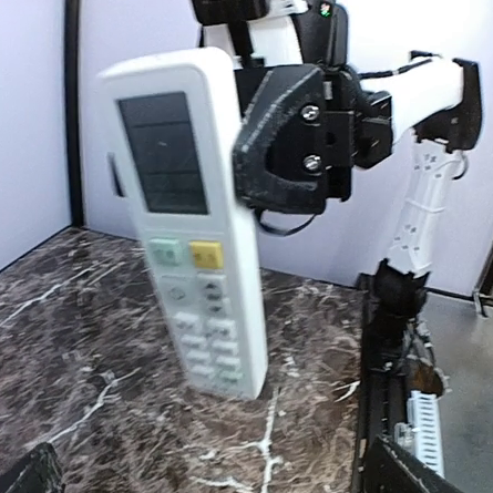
Is the remote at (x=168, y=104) left or right of the robot hand?
left

In the approach direction, what's the distance between the fingertips and the remote in centimeters?
about 4.1 cm

